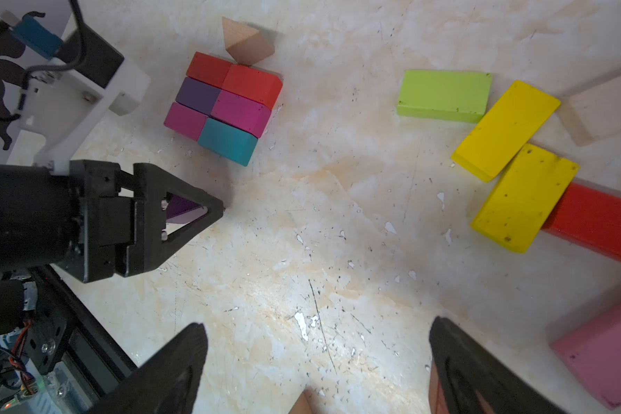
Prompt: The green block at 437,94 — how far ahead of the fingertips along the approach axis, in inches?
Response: About 5.1 in along the axis.

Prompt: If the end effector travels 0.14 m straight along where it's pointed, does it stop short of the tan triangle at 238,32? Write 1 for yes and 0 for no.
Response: 1

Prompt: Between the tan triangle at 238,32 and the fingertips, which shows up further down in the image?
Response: The fingertips are further down in the image.

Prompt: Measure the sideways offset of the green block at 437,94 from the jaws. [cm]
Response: Close to 8.9 cm to the right.

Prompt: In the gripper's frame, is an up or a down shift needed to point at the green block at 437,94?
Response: In the gripper's own frame, the vertical direction toward the green block at 437,94 is up.

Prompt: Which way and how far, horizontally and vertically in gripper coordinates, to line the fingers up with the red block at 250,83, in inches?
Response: In the gripper's own frame, pointing the fingers straight at the red block at 250,83 calls for a shift of 2.8 in to the left and 3.2 in up.

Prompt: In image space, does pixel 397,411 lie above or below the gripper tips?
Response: Pixel 397,411 appears below the gripper tips in the photo.

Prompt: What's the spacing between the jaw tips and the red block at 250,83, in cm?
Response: 22.7 cm away.

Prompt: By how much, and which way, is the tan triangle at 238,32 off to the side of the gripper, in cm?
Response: 8.1 cm to the left to line up with the tan triangle at 238,32.

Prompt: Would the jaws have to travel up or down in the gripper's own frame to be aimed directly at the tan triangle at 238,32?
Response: To aim directly at the tan triangle at 238,32, the end effector must shift, in its own frame, up.

